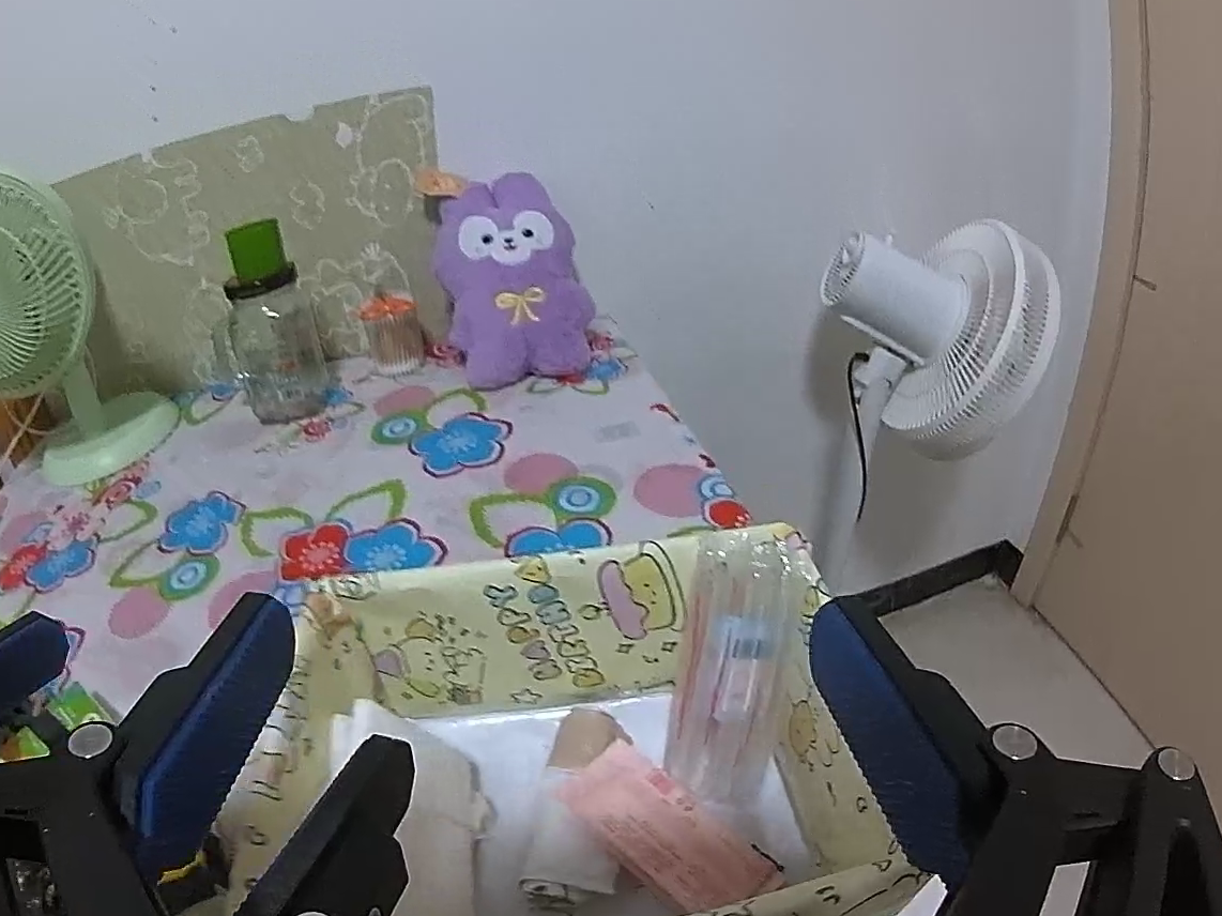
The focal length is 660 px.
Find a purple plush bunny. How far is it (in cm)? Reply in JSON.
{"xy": [504, 246], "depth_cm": 60.4}
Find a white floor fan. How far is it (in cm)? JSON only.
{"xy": [962, 324], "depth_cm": 60.6}
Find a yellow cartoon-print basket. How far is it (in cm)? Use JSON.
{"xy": [552, 628], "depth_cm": 25.8}
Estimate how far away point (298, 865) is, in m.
0.067
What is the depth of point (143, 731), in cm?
6.5
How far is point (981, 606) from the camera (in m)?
1.136
